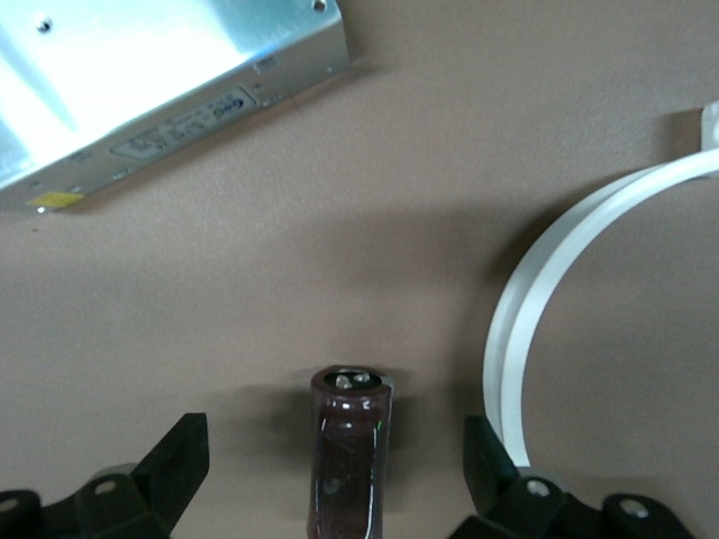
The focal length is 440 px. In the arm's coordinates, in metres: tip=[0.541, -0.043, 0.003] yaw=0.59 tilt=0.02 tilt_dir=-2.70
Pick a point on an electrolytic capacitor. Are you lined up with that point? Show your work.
Electrolytic capacitor: at (349, 449)
Going straight down, the gripper lands at: (335, 438)
Gap right in the image ≈ 0.006 m
Gap up in the image ≈ 0.002 m
Image right, in the arm's axes = (cos(yaw), sin(yaw)) = (cos(0.59), sin(0.59)) = (0.831, 0.556)
Image up, in the arm's axes = (-sin(yaw), cos(yaw)) = (-0.556, 0.831)
Move = gap right × image right + gap up × image up = 0.006 × (0.831, 0.556) + 0.002 × (-0.556, 0.831) = (0.004, 0.005) m
Target = tip + move = (0.541, -0.043) + (0.004, 0.005) = (0.545, -0.038) m
Distance to move = √(0.004² + 0.005²) = 0.006 m
Lined up (within 0.02 m)? 0.006 < 0.02, so yes
